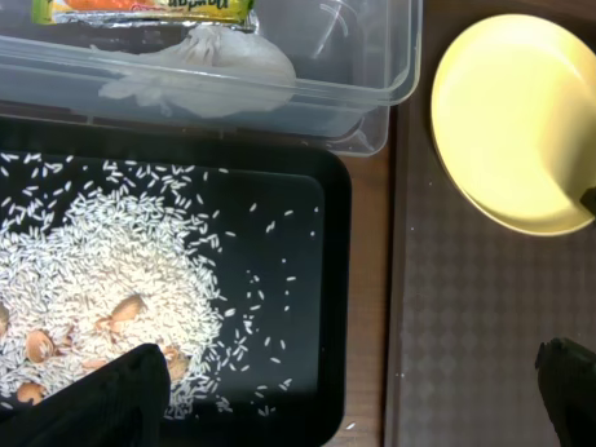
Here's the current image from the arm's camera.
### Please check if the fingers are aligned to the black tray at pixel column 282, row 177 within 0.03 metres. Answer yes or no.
no

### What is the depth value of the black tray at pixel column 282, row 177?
~0.304 metres

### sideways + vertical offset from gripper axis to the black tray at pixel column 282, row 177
0.049 metres to the left, 0.037 metres down

